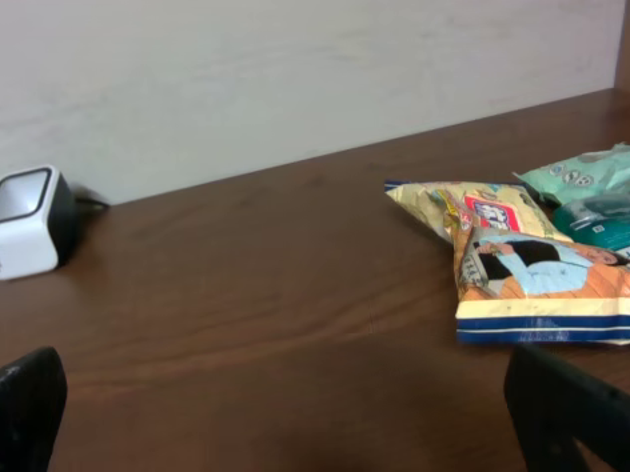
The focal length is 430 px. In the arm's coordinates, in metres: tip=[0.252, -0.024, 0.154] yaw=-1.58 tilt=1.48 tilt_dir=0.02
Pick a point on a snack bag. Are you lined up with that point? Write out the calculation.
Snack bag: at (547, 291)
Where the gripper would land if lowered vertically: below the image
Error right in the image ≈ 0.126 m
Error up in the image ≈ 0.123 m
Image right, in the arm's axes = (cos(yaw), sin(yaw)) = (cos(-1.58), sin(-1.58)) = (-0.009, -1.000)
Image up, in the arm's axes = (-sin(yaw), cos(yaw)) = (1.000, -0.009)
Move = error right × image right + error up × image up = 0.126 × (-0.009, -1.000) + 0.123 × (1.000, -0.009) = (0.122, -0.127) m
Goal = tip + move = (0.252, -0.024) + (0.122, -0.127) = (0.374, -0.151) m
Distance to move = √(0.122² + (-0.127)²) = 0.176 m
Lined up (within 0.02 m)? 0.176 ≥ 0.02, so no
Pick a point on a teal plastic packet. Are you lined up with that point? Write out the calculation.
Teal plastic packet: at (619, 223)
Where the gripper would land if lowered vertically: below the image
Error right in the image ≈ 0.223 m
Error up in the image ≈ 0.212 m
Image right, in the arm's axes = (cos(yaw), sin(yaw)) = (cos(-1.58), sin(-1.58)) = (-0.009, -1.000)
Image up, in the arm's axes = (-sin(yaw), cos(yaw)) = (1.000, -0.009)
Move = error right × image right + error up × image up = 0.223 × (-0.009, -1.000) + 0.212 × (1.000, -0.009) = (0.210, -0.225) m
Goal = tip + move = (0.252, -0.024) + (0.210, -0.225) = (0.462, -0.249) m
Distance to move = √(0.210² + (-0.225)²) = 0.308 m
Lined up (within 0.02 m)? 0.308 ≥ 0.02, so no
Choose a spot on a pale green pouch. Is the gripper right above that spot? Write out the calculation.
Pale green pouch: at (625, 170)
Where the gripper would land if lowered vertically: below the image
Error right in the image ≈ 0.276 m
Error up in the image ≈ 0.290 m
Image right, in the arm's axes = (cos(yaw), sin(yaw)) = (cos(-1.58), sin(-1.58)) = (-0.009, -1.000)
Image up, in the arm's axes = (-sin(yaw), cos(yaw)) = (1.000, -0.009)
Move = error right × image right + error up × image up = 0.276 × (-0.009, -1.000) + 0.290 × (1.000, -0.009) = (0.288, -0.279) m
Goal = tip + move = (0.252, -0.024) + (0.288, -0.279) = (0.540, -0.303) m
Distance to move = √(0.288² + (-0.279)²) = 0.401 m
Lined up (within 0.02 m)? 0.401 ≥ 0.02, so no
